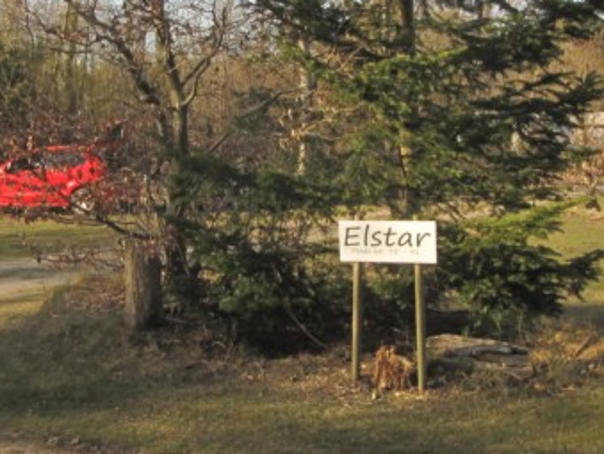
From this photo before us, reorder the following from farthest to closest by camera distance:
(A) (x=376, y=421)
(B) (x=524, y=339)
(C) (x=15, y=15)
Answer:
(C) (x=15, y=15) → (B) (x=524, y=339) → (A) (x=376, y=421)

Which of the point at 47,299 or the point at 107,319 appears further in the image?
the point at 47,299

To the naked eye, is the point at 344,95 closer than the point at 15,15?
Yes

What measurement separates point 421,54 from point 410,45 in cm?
56

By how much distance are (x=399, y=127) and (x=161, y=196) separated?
2622 millimetres

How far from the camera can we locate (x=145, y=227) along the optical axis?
384 inches

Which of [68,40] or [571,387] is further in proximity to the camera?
[68,40]

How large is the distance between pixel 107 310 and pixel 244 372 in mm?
2386

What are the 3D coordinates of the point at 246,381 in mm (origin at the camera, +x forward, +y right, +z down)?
(8690, -466, 1286)

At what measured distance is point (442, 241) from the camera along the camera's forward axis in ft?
29.0

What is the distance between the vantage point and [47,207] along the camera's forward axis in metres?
9.52

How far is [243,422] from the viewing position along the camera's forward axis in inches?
298

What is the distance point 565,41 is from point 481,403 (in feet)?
11.2

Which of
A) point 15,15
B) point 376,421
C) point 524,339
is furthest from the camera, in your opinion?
point 15,15

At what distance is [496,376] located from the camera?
821 centimetres

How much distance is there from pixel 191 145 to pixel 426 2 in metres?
2.92

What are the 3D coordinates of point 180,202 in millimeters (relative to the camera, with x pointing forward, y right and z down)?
(9280, -1113, -238)

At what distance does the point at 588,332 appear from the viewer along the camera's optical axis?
9.05m

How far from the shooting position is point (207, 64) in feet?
33.5

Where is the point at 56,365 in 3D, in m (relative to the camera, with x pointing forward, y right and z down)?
(9.41, -2.25, 1.25)

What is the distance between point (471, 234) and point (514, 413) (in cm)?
174

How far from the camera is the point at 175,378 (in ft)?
29.0

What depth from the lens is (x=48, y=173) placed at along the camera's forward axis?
31.1 ft
